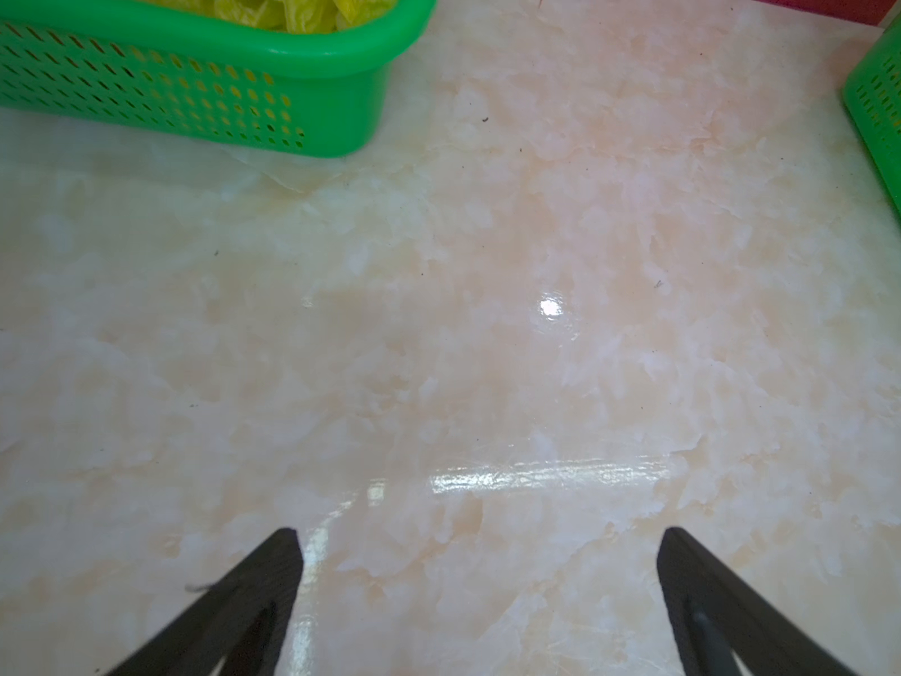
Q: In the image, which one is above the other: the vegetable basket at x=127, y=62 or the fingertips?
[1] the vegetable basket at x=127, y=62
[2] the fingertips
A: 1
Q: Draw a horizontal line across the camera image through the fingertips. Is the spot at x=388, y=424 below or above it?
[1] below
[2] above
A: 2
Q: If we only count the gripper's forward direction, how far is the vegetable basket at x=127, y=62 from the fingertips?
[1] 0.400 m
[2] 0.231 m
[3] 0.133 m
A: 3
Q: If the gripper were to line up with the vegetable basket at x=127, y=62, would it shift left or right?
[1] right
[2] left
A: 2
